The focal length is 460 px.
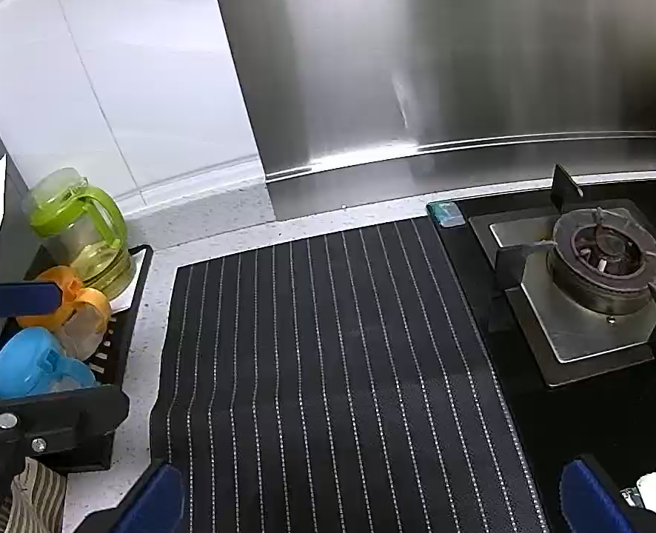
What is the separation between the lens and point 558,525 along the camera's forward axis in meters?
0.251

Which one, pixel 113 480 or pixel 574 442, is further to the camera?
pixel 113 480

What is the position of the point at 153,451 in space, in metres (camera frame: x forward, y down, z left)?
(0.355, 0.156, 0.157)

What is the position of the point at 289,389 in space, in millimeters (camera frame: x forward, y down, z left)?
(382, 105, 34)

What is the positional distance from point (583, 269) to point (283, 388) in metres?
0.292

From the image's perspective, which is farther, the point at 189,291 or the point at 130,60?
the point at 189,291

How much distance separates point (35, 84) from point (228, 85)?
0.227 meters

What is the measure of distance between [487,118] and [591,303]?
255mm

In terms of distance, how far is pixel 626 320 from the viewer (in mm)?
353

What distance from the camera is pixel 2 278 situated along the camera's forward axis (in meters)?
0.418

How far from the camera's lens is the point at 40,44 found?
376 millimetres

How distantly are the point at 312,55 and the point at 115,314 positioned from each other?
36.1 cm

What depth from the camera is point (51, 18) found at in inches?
14.19

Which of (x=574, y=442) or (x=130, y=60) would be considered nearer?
(x=574, y=442)

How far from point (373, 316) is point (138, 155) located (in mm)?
327

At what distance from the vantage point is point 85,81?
418mm

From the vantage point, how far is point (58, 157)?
0.470 m

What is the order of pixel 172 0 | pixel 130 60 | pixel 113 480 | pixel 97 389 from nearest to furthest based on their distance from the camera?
pixel 97 389
pixel 113 480
pixel 172 0
pixel 130 60

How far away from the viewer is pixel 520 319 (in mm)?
379

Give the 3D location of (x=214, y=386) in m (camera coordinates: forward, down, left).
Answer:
(0.398, 0.107, 0.106)

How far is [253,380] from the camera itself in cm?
39.6

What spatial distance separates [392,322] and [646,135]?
455mm

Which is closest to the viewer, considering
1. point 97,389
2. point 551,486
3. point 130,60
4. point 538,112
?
point 97,389
